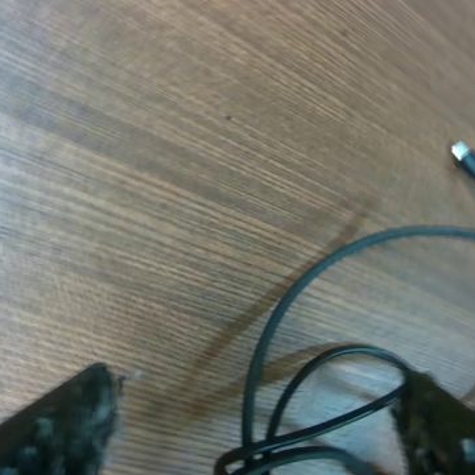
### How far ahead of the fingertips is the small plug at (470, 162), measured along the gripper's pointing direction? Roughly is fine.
Approximately 6 inches.

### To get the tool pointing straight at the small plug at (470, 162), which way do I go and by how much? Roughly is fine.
The offset is 4 inches right and 0 inches up.

